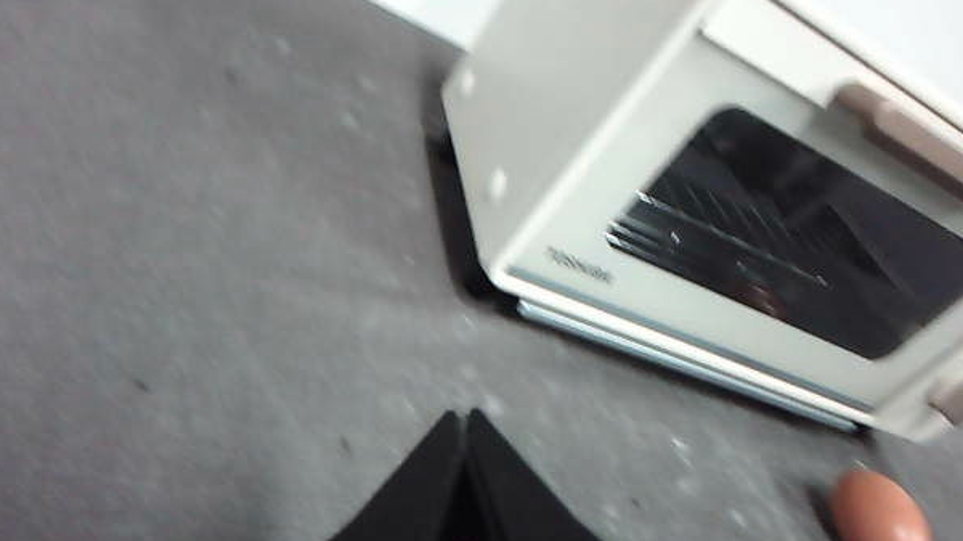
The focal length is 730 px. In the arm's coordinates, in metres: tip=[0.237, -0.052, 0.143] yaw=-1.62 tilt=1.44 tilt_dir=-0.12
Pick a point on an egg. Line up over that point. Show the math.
Egg: pixel (881, 525)
Going straight down, the gripper lands: below the picture
Error right in the picture ~ 0.308 m
Error up in the picture ~ 0.180 m
Picture right, in the arm's axes = (cos(yaw), sin(yaw)) = (cos(-1.62), sin(-1.62)) = (-0.049, -0.999)
Picture up, in the arm's axes = (-sin(yaw), cos(yaw)) = (0.999, -0.049)
Move = error right * picture right + error up * picture up = 0.308 * (-0.049, -0.999) + 0.180 * (0.999, -0.049) = (0.165, -0.317) m
Target = tip + move = (0.237, -0.052) + (0.165, -0.317) = (0.402, -0.369) m
Distance to move = sqrt(0.165**2 + (-0.317)**2) = 0.357 m
Already lined up (within 0.02 m)? 0.357 >= 0.02, so no
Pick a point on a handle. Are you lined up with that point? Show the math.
Handle: pixel (931, 140)
Going straight down, the gripper lands: below the picture
Error right in the picture ~ 0.178 m
Error up in the picture ~ 0.198 m
Picture right, in the arm's axes = (cos(yaw), sin(yaw)) = (cos(-1.62), sin(-1.62)) = (-0.049, -0.999)
Picture up, in the arm's axes = (-sin(yaw), cos(yaw)) = (0.999, -0.049)
Move = error right * picture right + error up * picture up = 0.178 * (-0.049, -0.999) + 0.198 * (0.999, -0.049) = (0.189, -0.188) m
Target = tip + move = (0.237, -0.052) + (0.189, -0.188) = (0.426, -0.240) m
Distance to move = sqrt(0.189**2 + (-0.188)**2) = 0.267 m
Lined up (within 0.02 m)? 0.267 >= 0.02, so no
